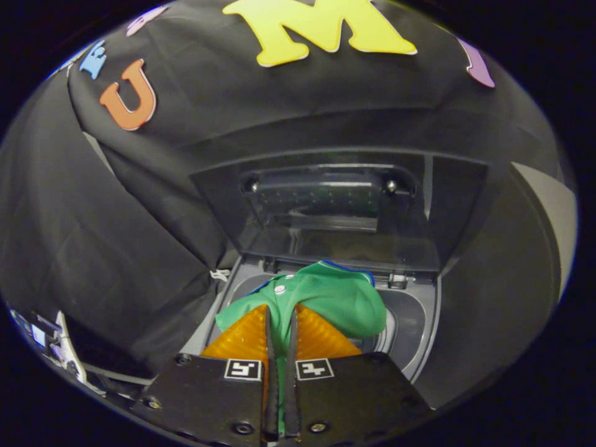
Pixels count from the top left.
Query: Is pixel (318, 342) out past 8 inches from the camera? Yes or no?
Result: no
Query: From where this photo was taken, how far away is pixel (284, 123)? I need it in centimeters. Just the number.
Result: 43.8
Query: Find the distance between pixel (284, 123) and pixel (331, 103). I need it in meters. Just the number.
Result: 0.132
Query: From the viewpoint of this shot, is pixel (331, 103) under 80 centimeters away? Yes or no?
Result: yes
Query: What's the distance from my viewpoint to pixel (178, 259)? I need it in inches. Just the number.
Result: 36.4
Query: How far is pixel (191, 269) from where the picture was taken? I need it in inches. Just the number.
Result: 39.6
